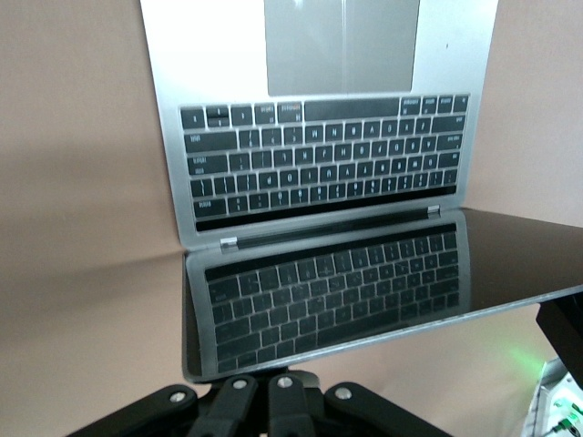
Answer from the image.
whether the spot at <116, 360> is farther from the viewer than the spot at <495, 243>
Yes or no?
yes
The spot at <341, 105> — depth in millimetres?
305 mm
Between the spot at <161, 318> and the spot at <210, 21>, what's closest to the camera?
the spot at <210, 21>
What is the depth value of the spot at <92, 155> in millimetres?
261 mm
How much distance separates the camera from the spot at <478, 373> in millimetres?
539 mm
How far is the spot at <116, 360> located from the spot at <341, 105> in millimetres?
311 mm
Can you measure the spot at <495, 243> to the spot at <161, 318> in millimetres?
289 mm
